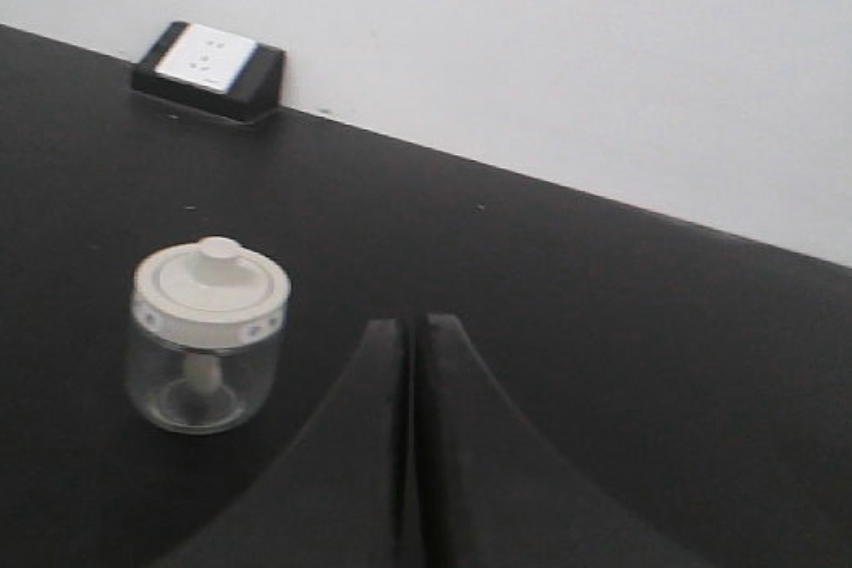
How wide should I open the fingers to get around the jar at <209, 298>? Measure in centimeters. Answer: Approx. 7.8 centimeters.
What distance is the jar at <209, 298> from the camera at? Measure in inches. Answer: Approx. 16.4 inches.
